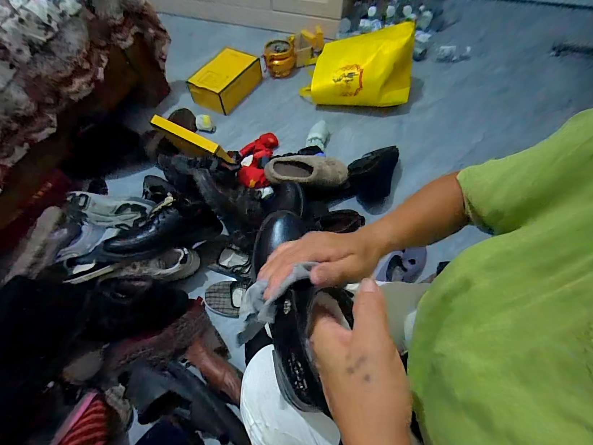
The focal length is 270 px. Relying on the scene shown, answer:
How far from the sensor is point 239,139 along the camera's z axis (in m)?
1.102

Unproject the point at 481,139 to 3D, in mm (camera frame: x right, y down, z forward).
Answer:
(725, -325, 1053)

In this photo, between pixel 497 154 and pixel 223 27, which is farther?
pixel 223 27

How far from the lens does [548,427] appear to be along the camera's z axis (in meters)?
0.177

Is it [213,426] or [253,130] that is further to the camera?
[253,130]

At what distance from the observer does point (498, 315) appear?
236 mm

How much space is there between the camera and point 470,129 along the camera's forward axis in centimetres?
107.5

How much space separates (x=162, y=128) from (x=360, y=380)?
3.093 feet

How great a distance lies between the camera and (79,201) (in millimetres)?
784

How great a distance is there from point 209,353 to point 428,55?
1484 mm

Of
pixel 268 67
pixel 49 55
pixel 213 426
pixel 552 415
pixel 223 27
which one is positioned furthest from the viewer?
pixel 223 27

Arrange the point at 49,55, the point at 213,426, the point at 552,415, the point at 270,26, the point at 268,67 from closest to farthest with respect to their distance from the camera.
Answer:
1. the point at 552,415
2. the point at 213,426
3. the point at 49,55
4. the point at 268,67
5. the point at 270,26

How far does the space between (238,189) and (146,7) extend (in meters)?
0.711

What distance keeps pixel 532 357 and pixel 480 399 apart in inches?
2.09

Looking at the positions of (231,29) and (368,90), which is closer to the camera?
(368,90)

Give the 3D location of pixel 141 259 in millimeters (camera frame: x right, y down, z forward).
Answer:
(-393, 94, 681)

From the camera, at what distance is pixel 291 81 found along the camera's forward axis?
1.258 m

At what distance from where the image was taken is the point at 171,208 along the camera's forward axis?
677 millimetres

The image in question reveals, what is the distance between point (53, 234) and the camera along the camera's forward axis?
78.7 centimetres

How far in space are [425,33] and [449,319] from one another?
150.3cm

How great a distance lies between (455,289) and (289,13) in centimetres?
156.2

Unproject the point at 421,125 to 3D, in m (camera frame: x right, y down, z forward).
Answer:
(0.497, -0.384, 1.068)

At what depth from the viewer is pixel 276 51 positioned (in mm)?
1128
